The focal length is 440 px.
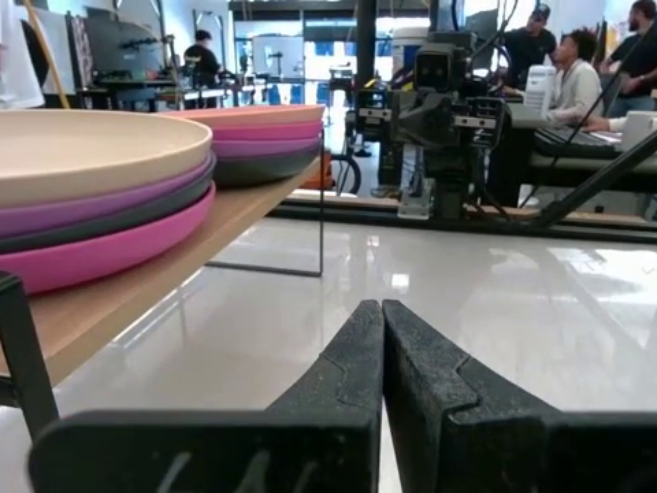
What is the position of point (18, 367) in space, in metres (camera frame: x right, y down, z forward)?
(-0.098, 0.038, 0.141)

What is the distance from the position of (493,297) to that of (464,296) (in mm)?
33

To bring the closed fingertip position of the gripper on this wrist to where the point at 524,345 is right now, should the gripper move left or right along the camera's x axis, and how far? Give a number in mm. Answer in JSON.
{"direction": "right", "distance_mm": 177}

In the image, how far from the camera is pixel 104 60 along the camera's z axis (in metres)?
3.72

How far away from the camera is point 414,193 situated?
0.79 meters

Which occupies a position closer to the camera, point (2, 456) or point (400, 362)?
point (400, 362)

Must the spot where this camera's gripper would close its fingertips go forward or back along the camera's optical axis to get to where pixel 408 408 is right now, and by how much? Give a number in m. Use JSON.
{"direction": "back", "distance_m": 0.033}

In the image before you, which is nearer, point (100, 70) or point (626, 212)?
point (626, 212)

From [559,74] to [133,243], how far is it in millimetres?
3569

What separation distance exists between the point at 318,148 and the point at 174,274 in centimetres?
21.1

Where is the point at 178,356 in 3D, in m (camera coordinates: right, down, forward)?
(-0.137, 0.101, 0.409)

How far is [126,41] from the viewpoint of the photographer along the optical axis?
385.0 centimetres

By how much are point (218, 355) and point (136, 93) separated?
4.13 meters

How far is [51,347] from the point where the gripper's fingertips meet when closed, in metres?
0.12

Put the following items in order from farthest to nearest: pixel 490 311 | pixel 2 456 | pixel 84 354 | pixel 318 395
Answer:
pixel 490 311 > pixel 2 456 > pixel 84 354 > pixel 318 395

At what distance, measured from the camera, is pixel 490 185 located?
38.53 inches

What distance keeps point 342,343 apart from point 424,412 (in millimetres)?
21

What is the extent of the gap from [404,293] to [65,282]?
390 millimetres

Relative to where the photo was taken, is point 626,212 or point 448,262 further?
point 626,212

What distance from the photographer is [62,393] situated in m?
0.36

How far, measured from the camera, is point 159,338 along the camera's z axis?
435mm

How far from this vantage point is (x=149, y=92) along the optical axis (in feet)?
13.18

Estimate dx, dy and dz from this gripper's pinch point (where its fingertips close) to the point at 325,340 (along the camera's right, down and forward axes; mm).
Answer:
(-16, 71, 322)

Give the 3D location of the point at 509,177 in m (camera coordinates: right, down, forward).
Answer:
(0.403, -0.153, 0.972)

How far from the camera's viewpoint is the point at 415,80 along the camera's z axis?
55.5 centimetres

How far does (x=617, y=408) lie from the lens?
338 mm

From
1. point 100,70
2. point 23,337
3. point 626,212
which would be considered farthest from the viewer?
point 100,70
